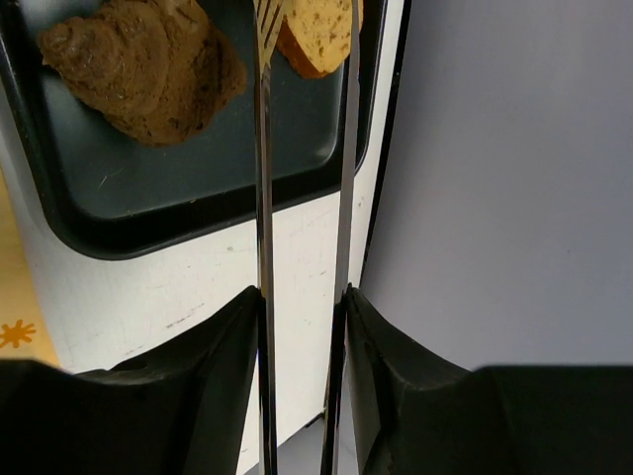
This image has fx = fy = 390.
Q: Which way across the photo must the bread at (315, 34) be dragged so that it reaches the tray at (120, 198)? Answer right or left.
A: Left.
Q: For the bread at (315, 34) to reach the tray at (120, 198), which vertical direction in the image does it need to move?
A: Down.
